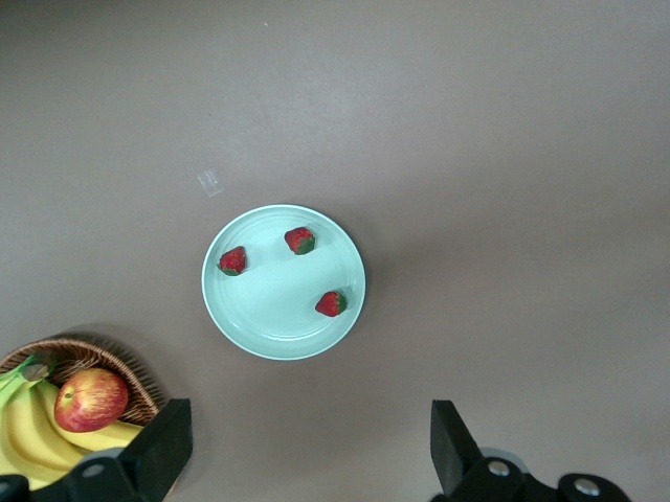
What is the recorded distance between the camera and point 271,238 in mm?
498

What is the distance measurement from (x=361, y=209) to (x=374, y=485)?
1.320ft

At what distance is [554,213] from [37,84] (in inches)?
24.71

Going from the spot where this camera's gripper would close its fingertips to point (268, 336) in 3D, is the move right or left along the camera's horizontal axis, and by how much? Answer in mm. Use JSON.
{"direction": "left", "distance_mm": 79}

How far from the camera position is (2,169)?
476mm

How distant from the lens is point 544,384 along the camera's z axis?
0.56 metres

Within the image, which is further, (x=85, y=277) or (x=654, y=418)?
(x=654, y=418)

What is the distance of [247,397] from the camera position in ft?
1.80

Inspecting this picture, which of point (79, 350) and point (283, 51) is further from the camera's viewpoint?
point (79, 350)

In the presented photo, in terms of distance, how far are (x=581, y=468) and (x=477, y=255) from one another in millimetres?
366

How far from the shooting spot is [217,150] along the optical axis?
477 mm

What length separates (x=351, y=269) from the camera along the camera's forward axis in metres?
0.50

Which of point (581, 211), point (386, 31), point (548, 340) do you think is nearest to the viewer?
point (386, 31)

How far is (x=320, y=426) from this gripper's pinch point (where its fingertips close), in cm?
43.5

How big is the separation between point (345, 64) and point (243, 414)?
468mm

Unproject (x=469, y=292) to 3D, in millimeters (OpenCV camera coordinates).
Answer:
(169, 47, 523)

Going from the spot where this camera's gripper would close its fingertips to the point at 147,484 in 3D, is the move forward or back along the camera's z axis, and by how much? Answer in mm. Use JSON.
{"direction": "back", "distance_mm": 49}

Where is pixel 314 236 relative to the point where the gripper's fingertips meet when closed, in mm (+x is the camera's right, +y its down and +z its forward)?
(-19, -85, 332)

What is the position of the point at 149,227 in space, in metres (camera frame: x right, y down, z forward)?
(-0.232, -0.034, 0.495)

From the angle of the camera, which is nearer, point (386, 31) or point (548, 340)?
point (386, 31)

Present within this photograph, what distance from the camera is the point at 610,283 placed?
524 millimetres

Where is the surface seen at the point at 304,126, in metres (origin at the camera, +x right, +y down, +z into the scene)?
(-0.040, -0.151, 0.473)

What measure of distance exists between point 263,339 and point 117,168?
27.1 centimetres

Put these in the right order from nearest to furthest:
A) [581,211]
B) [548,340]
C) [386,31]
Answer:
[386,31] → [581,211] → [548,340]

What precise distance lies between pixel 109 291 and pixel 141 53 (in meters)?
0.29

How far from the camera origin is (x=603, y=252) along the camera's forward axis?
514 mm

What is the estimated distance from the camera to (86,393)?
18.57 inches
